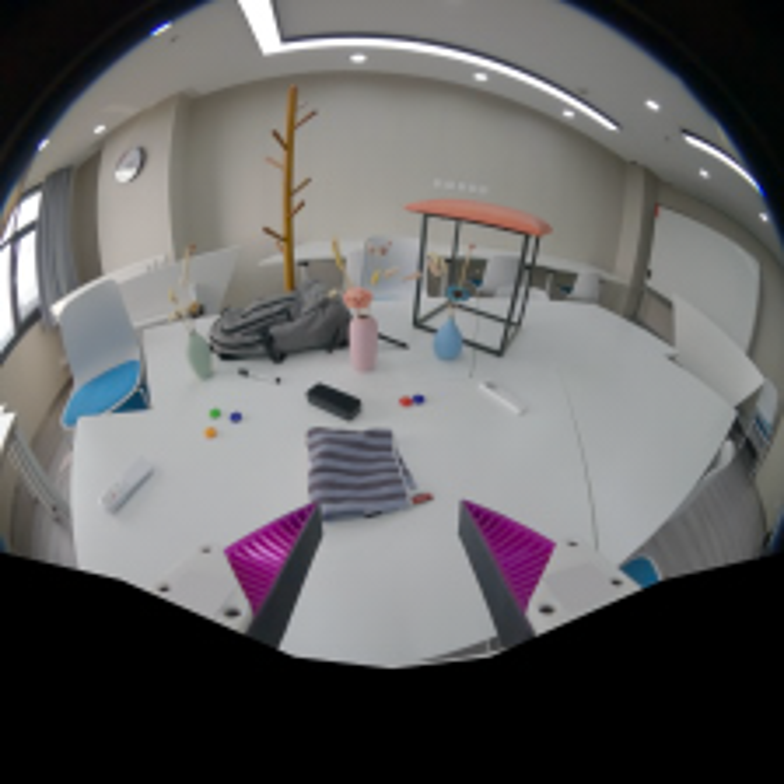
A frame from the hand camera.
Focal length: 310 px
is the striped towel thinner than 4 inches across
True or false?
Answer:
False.
